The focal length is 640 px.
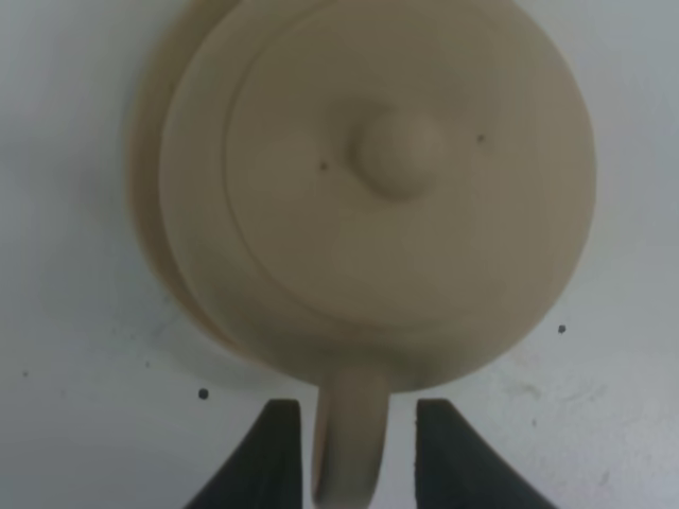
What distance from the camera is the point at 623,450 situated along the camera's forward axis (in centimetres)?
20.4

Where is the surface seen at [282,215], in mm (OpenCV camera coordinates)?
(-12, -8, 140)

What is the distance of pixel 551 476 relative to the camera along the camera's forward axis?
204 mm

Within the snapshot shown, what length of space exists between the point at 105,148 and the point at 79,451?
90 millimetres

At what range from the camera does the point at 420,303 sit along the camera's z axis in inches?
5.58

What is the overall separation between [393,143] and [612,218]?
89 mm

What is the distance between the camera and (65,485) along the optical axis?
0.641ft

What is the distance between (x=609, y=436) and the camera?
203 mm

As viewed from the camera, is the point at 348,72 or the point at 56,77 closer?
the point at 348,72

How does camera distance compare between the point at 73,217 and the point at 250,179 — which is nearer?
the point at 250,179

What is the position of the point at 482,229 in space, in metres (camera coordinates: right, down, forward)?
(0.032, -0.005, 0.144)

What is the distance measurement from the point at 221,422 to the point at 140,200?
70 mm

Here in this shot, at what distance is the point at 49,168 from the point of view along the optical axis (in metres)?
0.181

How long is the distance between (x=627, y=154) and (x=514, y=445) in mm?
94

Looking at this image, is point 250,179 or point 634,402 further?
point 634,402

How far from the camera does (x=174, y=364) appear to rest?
192 mm

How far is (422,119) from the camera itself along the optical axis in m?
0.140
